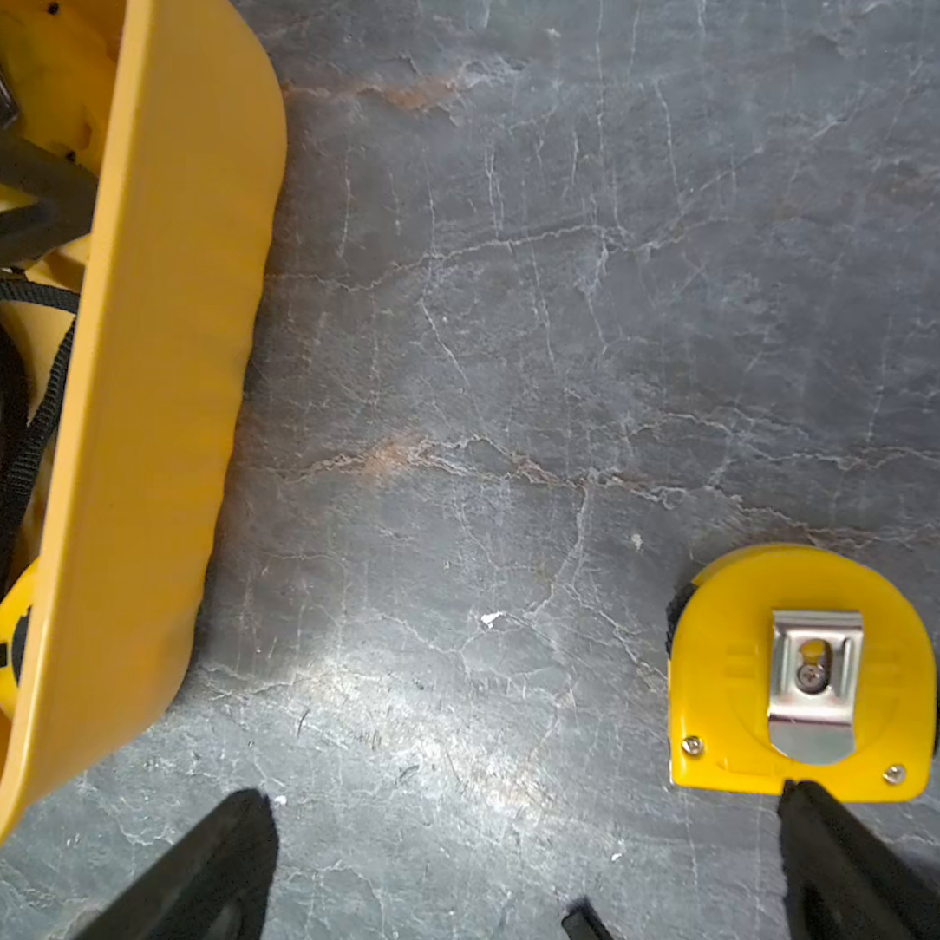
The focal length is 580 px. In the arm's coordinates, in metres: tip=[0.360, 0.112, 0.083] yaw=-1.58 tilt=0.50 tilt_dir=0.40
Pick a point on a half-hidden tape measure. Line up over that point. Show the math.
Half-hidden tape measure: pixel (801, 644)
Where the gripper would land: (579, 689)
Gap right in the picture ≈ 0.053 m
Gap up in the picture ≈ 0.021 m
Picture right, in the arm's axes = (cos(yaw), sin(yaw)) = (cos(-1.58), sin(-1.58)) = (-0.009, -1.000)
Picture up, in the arm's axes = (-sin(yaw), cos(yaw)) = (1.000, -0.009)
Move = gap right * picture right + gap up * picture up = 0.053 * (-0.009, -1.000) + 0.021 * (1.000, -0.009) = (0.021, -0.053) m
Goal = tip + move = (0.360, 0.112) + (0.021, -0.053) = (0.381, 0.059) m
Length of the move = sqrt(0.021^2 + (-0.053)^2) = 0.057 m
Lined up to begin with (within 0.02 m)? 0.057 >= 0.02, so no
